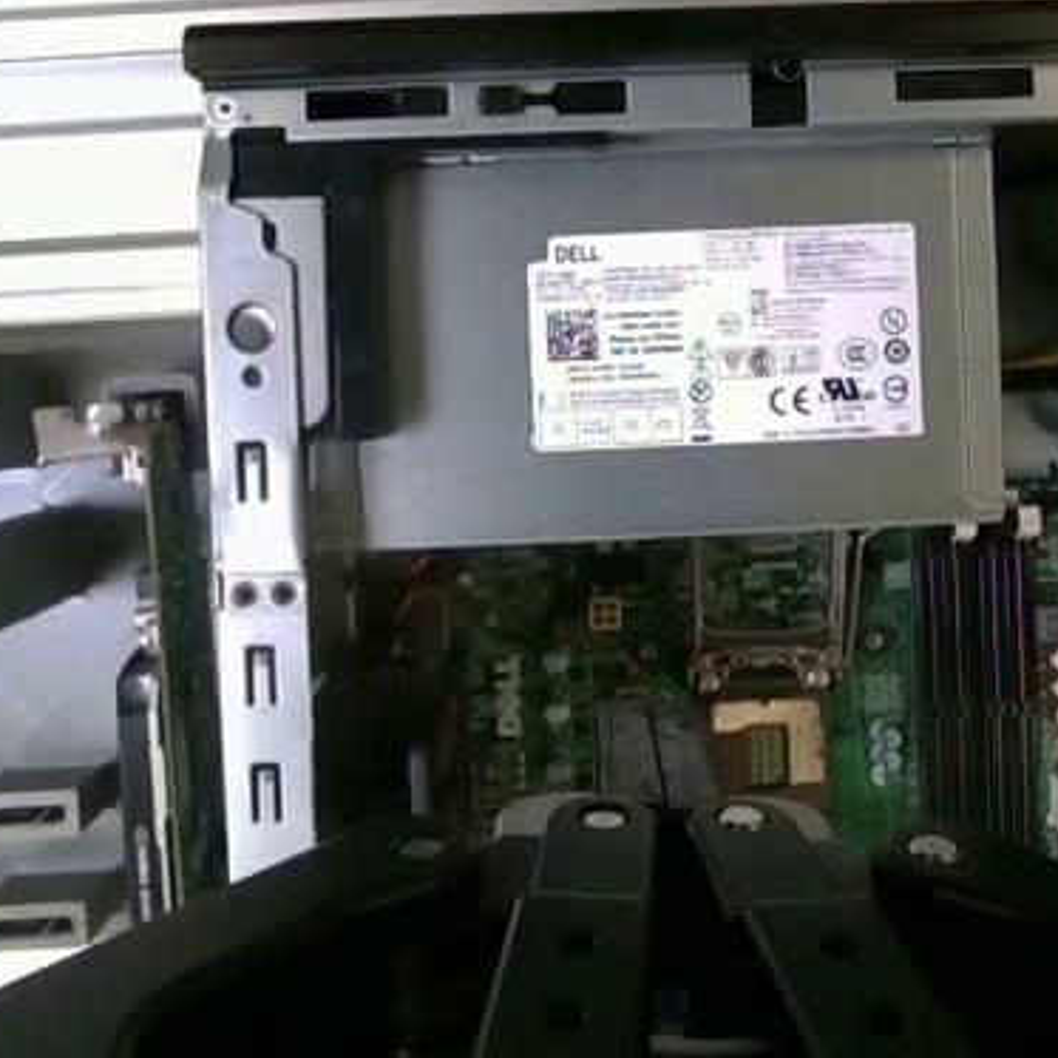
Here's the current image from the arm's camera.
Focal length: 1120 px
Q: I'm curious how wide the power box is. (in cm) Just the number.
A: 7.7
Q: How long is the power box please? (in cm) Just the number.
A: 12.1
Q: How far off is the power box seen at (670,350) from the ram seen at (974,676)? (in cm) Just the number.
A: 20.7
